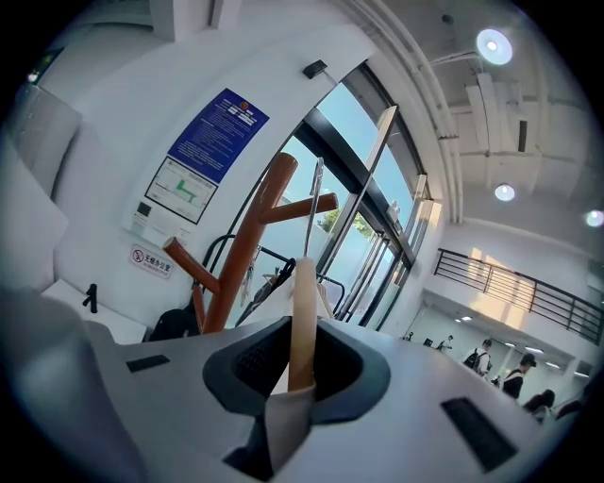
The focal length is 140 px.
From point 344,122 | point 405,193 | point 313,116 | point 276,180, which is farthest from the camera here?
point 405,193

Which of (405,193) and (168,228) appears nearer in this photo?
(168,228)

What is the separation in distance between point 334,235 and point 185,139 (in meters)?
1.358

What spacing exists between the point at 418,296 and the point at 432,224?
1.865 metres

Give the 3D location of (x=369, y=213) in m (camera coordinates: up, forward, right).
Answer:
(0.378, 1.637, 0.833)

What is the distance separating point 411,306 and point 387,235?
234.2 cm

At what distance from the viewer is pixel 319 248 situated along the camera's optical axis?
142.5 cm

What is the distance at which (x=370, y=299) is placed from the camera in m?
2.247

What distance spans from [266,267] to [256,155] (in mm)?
738

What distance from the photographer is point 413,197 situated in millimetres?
2483

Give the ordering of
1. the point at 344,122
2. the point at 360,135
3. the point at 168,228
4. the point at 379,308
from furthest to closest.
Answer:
the point at 379,308 > the point at 360,135 > the point at 344,122 > the point at 168,228

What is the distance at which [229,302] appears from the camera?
0.565ft

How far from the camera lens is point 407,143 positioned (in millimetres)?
2037

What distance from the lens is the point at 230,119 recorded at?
51.8 centimetres

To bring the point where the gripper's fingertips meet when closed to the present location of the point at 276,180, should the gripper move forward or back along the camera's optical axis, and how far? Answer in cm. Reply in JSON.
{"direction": "forward", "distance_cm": 6.3}

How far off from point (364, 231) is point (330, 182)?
0.776 m

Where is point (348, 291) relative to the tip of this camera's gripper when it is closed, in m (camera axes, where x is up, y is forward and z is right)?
(-0.578, 1.721, 0.643)

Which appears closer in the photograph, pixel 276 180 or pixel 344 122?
pixel 276 180

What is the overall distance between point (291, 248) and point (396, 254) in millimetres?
2159

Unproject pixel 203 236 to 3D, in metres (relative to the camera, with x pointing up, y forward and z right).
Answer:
(0.039, 0.607, -0.471)

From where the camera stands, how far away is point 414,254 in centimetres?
286.8

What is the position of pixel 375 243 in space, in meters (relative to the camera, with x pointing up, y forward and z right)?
(0.008, 1.890, 1.039)

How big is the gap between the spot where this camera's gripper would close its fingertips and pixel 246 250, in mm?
100

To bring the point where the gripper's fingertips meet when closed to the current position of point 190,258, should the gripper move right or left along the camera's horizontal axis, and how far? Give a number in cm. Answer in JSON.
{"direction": "left", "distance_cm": 10.8}

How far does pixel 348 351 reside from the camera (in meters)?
0.068

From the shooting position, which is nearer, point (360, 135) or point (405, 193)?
point (360, 135)

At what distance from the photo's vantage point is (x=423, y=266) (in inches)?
108.45
